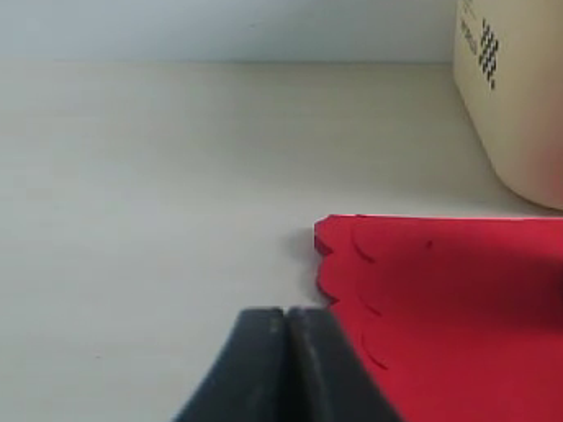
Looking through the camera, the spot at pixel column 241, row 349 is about 0.101 metres away.
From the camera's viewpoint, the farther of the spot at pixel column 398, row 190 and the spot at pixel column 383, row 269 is the spot at pixel column 398, row 190.
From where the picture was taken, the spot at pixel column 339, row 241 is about 0.463 metres away.
